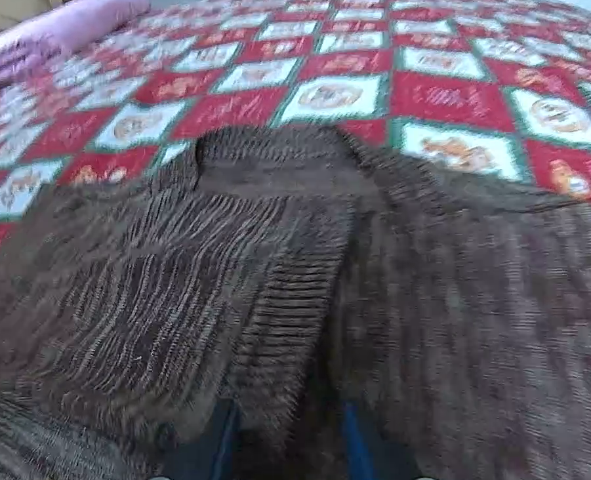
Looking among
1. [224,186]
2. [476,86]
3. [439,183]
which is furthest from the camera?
[476,86]

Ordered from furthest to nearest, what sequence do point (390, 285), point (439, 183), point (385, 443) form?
point (439, 183) > point (390, 285) > point (385, 443)

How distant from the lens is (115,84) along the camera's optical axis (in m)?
0.47

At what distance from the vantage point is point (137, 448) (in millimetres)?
122

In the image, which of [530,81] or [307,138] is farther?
[530,81]

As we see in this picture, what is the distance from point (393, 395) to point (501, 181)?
0.457 feet

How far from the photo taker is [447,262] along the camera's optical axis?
0.517ft

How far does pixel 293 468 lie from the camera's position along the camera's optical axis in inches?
4.27

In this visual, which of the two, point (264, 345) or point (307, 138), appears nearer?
point (264, 345)

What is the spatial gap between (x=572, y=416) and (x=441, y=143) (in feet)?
0.61

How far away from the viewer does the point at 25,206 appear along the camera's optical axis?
0.29 meters

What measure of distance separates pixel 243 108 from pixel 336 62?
11.9cm

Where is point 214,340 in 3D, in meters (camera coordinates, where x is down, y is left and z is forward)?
(0.037, 0.030, 0.143)

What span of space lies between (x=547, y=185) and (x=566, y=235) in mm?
65

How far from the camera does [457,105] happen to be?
28.0 centimetres

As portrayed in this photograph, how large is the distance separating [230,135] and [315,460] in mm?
207

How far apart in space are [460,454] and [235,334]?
0.09 m

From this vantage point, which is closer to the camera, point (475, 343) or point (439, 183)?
point (475, 343)

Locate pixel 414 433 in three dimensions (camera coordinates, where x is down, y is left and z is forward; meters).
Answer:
(0.059, -0.038, 0.111)

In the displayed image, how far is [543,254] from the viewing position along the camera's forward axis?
0.501 ft

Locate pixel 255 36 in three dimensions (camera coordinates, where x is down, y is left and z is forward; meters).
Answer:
(-0.302, 0.056, 0.536)

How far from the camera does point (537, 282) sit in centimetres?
14.4

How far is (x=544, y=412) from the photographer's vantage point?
0.11m
